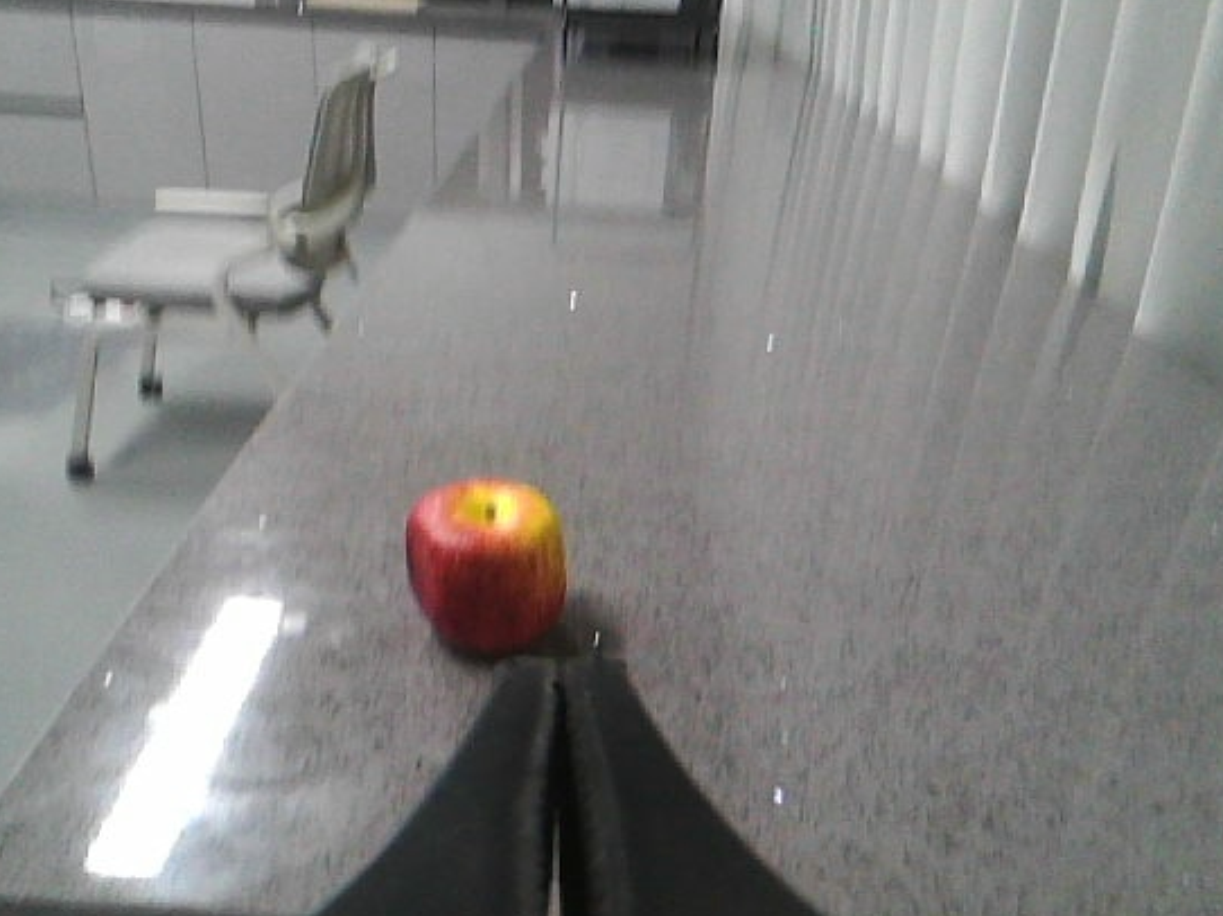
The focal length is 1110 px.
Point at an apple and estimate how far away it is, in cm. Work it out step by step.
Position in the image: (484, 535)
Edge pixels: (486, 479), (486, 655)
Apparent size = 655 - 479 = 176 px
Real size ≈ 7.8 cm
Depth = focal length * real size / apparent size = 1110 * 7.8 / 176 = 49.2 cm
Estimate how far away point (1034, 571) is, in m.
0.58
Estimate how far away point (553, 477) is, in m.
0.66
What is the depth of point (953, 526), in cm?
62.2
